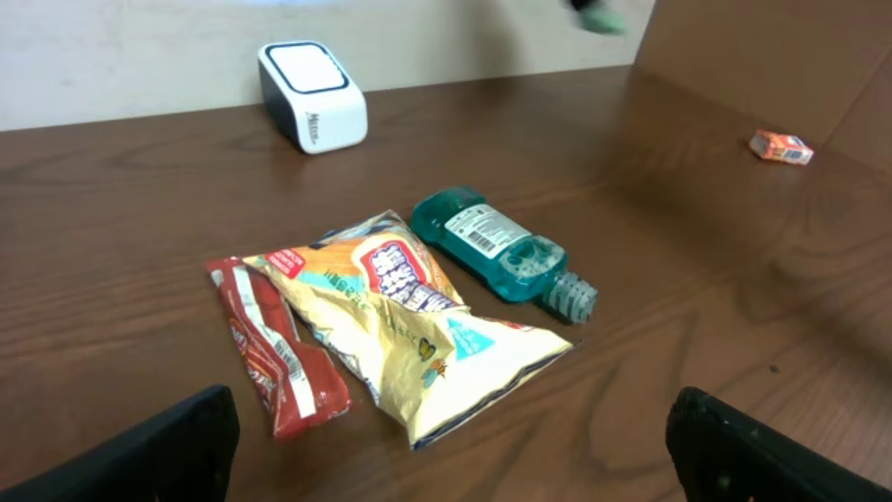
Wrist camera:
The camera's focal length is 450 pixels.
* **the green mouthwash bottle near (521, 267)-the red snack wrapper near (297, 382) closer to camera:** red snack wrapper
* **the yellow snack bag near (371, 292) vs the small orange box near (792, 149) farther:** small orange box
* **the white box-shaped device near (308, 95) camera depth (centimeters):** 49
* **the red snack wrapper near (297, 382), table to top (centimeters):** 3
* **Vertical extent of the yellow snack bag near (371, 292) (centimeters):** 7
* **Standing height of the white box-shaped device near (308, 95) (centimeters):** 9
